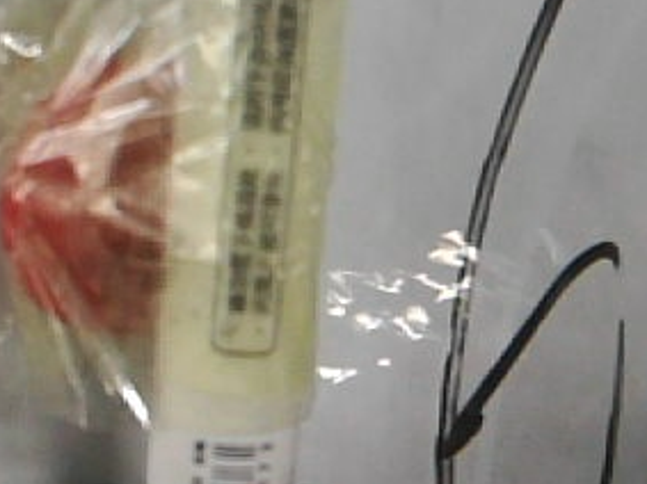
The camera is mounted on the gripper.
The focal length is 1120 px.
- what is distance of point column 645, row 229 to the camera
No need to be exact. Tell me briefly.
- It's 0.17 m away.
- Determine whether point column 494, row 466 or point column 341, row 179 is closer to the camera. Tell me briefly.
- That's point column 341, row 179.
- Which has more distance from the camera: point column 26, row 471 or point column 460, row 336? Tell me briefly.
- My answer is point column 460, row 336.
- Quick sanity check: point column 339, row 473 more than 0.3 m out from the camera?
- no
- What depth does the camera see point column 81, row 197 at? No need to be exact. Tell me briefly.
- Looks like 0.11 m.
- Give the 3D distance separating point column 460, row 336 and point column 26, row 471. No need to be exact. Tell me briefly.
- ~0.06 m
